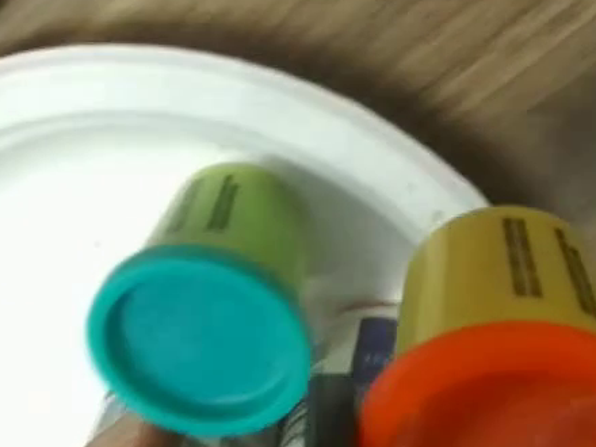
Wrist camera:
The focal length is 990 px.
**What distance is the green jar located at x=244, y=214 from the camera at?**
23.1 cm

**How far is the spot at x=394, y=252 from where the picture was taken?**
25.9 cm

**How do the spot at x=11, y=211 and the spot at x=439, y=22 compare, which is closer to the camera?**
The spot at x=439, y=22

